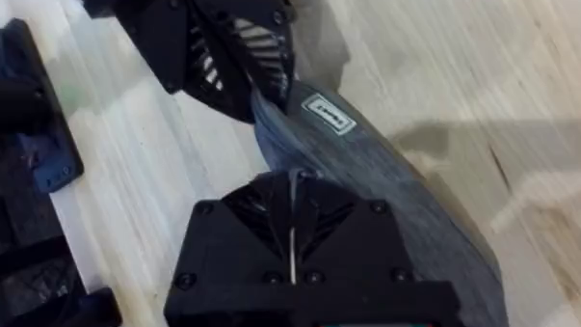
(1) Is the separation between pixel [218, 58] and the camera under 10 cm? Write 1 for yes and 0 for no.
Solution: 0
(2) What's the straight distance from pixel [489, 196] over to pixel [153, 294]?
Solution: 33.7 cm
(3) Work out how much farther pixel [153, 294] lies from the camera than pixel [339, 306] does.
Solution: 28.2 cm
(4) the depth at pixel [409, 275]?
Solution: 11.8 cm
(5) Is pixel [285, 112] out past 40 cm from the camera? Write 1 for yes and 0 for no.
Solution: 0
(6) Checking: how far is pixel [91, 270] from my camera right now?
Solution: 41.3 cm
